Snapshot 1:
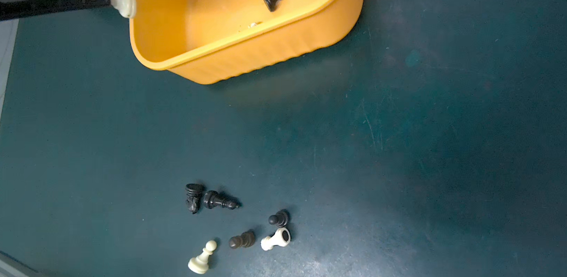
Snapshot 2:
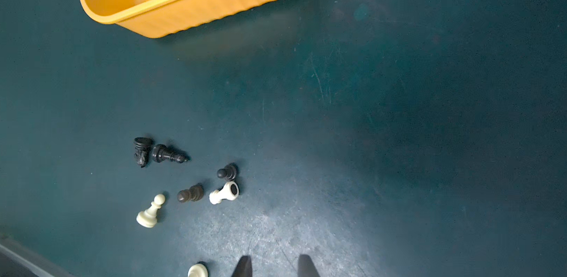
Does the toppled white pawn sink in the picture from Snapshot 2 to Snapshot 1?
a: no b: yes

b

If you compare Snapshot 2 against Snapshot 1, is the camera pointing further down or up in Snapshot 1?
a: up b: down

a

